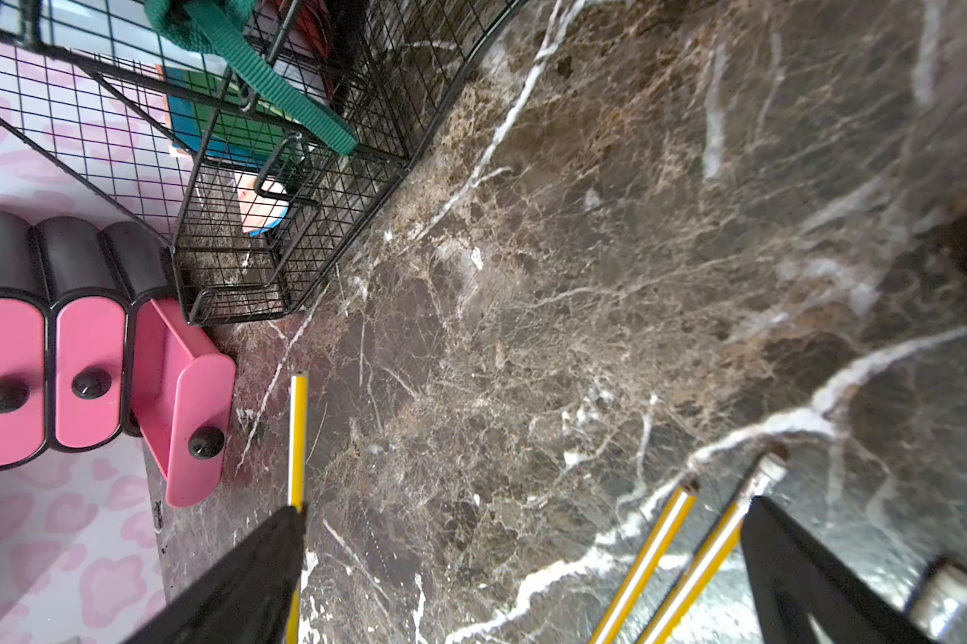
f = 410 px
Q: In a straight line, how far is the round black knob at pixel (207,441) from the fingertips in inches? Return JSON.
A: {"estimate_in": 17.6}
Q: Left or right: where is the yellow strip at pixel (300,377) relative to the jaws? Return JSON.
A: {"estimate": "left"}
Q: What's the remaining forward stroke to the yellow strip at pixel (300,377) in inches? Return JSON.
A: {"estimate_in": 7.8}
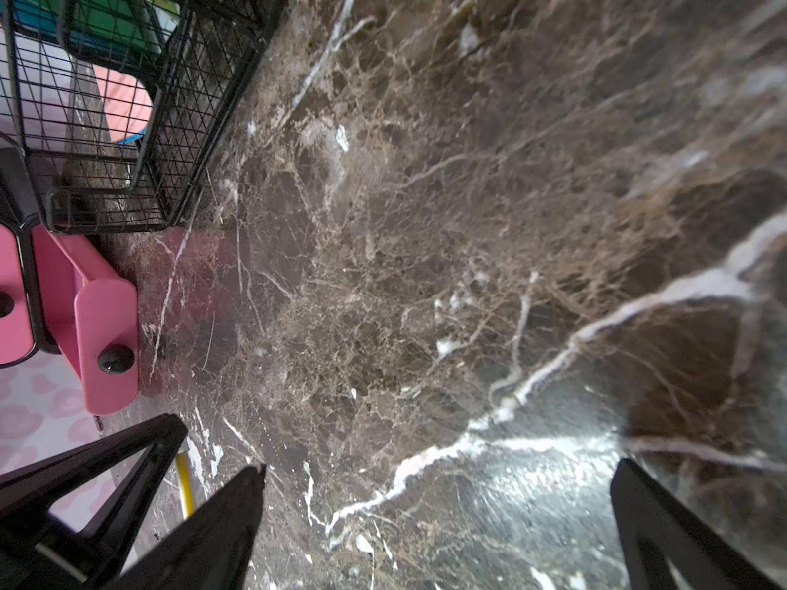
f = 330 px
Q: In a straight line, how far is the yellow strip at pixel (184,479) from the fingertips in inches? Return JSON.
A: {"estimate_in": 16.0}
